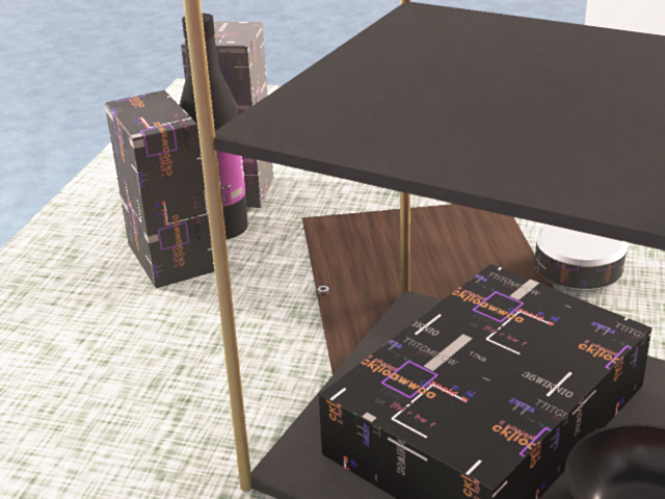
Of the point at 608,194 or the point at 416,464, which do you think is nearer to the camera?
the point at 608,194

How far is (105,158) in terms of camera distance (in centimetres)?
121.9

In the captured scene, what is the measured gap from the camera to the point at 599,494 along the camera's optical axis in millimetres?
699

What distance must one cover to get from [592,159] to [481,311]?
0.902ft

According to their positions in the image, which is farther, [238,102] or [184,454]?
[238,102]

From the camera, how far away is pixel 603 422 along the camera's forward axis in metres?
0.758

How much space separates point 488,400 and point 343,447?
11.2 centimetres

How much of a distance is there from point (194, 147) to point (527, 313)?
0.341 meters

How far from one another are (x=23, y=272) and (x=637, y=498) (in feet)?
2.061

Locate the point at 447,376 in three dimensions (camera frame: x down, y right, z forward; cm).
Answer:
(9.4, 8.5, 73.0)

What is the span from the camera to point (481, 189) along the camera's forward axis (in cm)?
51.9

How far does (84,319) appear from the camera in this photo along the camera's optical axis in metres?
0.929

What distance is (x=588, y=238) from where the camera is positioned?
951 mm

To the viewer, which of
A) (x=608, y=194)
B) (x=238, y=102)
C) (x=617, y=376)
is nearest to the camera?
(x=608, y=194)

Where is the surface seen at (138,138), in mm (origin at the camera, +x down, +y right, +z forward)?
(-99, -173, 886)

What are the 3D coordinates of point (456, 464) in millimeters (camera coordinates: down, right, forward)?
(142, 82, 653)

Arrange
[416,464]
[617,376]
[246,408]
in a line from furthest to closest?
1. [246,408]
2. [617,376]
3. [416,464]

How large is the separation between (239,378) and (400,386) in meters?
0.122

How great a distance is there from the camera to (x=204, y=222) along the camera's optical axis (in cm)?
95.8

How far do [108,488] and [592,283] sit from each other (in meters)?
0.475

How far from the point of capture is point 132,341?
0.897 m

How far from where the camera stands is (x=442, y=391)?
28.20 inches

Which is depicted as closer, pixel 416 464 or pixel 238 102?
pixel 416 464
